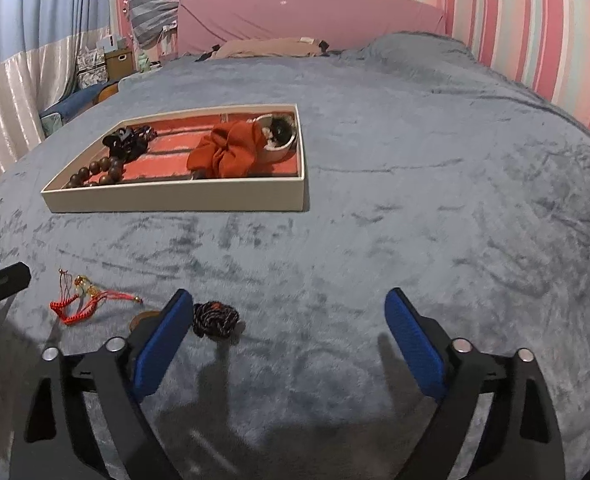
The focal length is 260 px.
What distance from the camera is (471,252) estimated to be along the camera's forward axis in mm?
196

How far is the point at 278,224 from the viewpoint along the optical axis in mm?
221

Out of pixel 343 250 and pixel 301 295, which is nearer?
pixel 301 295

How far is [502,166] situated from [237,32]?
1816 mm

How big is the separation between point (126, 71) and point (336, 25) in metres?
1.701

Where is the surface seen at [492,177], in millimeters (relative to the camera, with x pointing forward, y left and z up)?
(278, -277, 81)

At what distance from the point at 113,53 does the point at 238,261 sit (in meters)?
2.283

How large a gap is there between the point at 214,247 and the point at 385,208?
0.161 m

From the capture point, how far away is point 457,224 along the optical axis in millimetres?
222

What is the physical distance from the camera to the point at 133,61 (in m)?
1.485

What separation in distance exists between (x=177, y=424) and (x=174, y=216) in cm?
17.8

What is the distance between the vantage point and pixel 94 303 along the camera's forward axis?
0.480 feet

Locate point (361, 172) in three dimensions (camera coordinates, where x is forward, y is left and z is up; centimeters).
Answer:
(28.9, -7.8, 7.8)

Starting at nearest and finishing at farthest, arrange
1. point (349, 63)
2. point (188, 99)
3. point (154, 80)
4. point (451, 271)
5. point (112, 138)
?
1. point (451, 271)
2. point (112, 138)
3. point (188, 99)
4. point (154, 80)
5. point (349, 63)

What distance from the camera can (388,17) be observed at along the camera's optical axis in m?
1.195

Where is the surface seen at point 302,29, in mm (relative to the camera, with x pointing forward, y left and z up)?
(1313, -61, 1393)

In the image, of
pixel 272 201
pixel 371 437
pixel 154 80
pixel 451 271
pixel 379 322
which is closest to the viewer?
pixel 371 437

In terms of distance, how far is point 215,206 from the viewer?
0.739 feet

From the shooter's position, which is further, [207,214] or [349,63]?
[349,63]

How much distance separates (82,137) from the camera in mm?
411

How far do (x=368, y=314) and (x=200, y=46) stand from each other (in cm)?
200.3

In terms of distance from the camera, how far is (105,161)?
0.283 m

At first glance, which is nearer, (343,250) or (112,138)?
(343,250)
